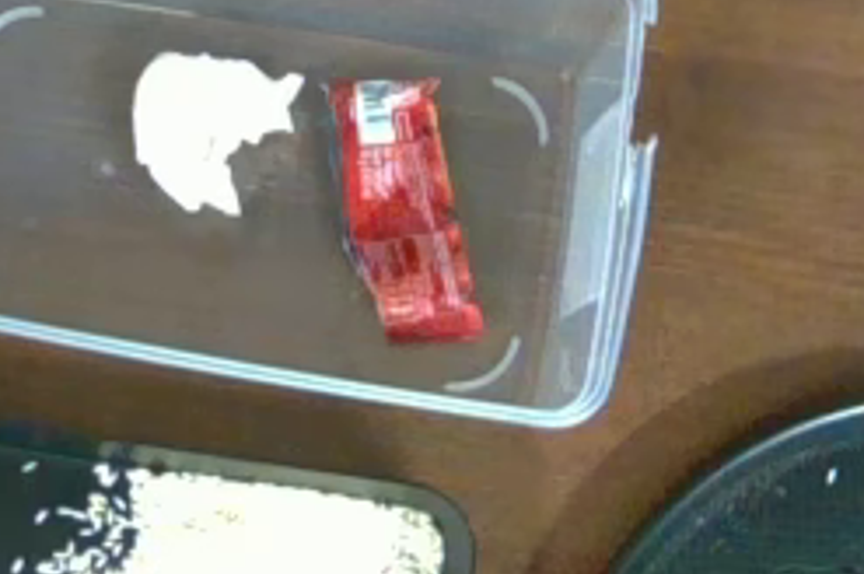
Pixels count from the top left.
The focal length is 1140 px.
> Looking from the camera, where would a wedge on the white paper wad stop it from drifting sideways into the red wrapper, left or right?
right
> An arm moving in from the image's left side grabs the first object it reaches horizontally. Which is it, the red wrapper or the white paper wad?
the white paper wad
